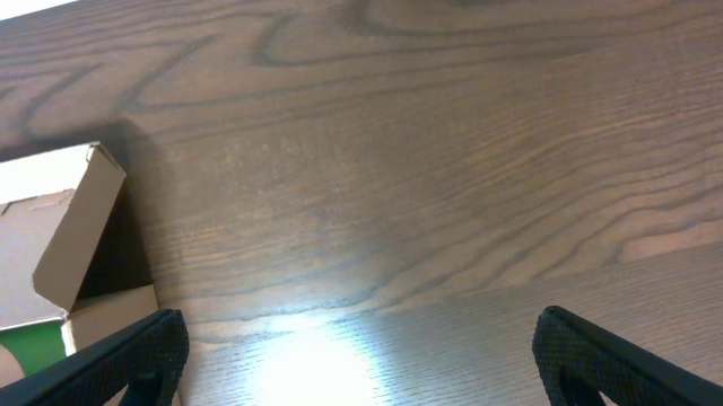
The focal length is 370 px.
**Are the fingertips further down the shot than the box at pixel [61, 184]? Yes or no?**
yes

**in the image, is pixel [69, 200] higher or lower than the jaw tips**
higher

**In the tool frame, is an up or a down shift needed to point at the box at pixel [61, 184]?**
down

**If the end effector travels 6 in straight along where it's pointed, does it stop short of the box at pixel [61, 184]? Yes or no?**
yes

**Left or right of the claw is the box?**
left

